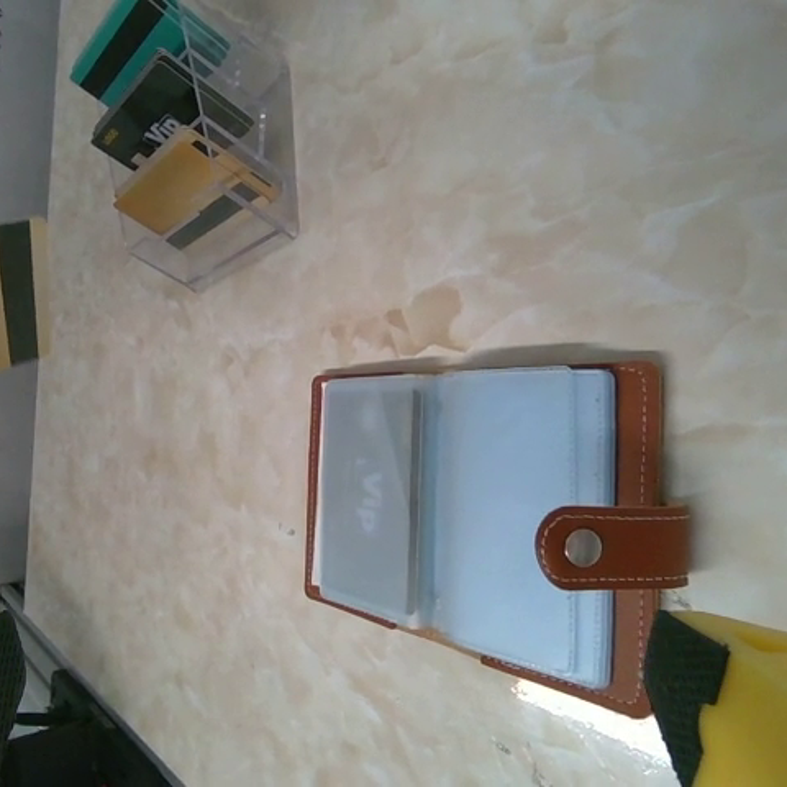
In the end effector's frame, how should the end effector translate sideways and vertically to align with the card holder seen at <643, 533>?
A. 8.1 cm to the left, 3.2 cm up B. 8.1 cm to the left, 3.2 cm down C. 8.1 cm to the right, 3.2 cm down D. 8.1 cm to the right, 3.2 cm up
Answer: C
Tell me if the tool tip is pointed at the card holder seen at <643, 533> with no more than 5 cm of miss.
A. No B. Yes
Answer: A
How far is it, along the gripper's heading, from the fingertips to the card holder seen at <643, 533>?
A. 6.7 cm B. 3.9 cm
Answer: A
